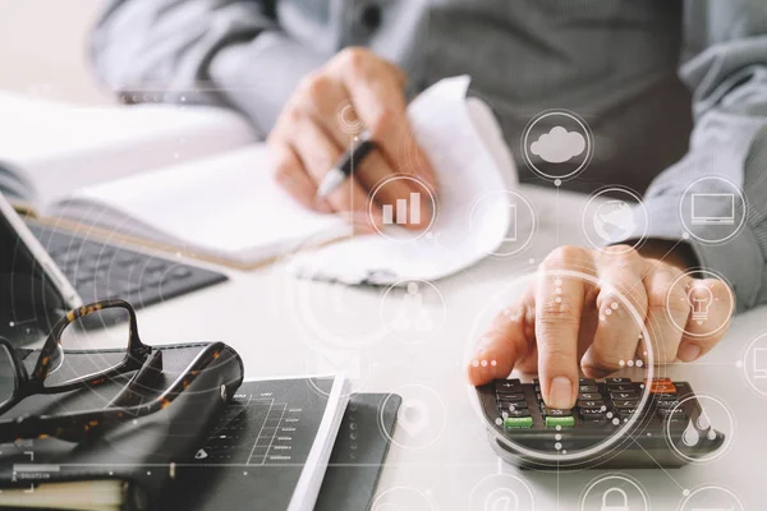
From the viewpoint of this photo, the eyeglass lens at (x=91, y=339) is twenty inches away.
